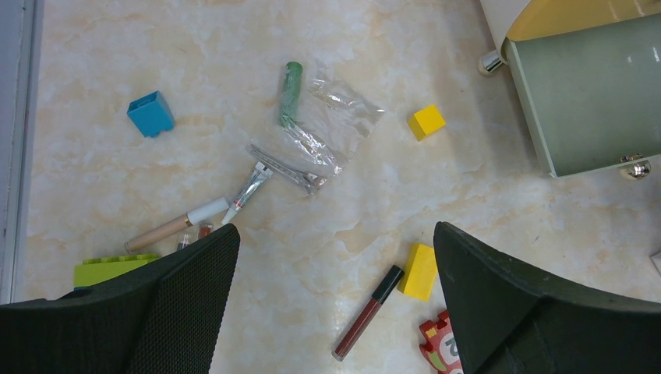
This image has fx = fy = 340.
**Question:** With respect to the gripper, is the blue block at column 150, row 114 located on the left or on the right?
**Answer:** That's left.

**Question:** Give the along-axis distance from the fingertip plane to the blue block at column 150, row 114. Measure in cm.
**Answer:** Looks like 18.3 cm.

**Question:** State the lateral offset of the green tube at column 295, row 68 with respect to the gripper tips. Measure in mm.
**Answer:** 43 mm left or so.

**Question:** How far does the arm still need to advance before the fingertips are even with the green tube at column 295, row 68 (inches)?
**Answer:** That'd be 9.4 in.

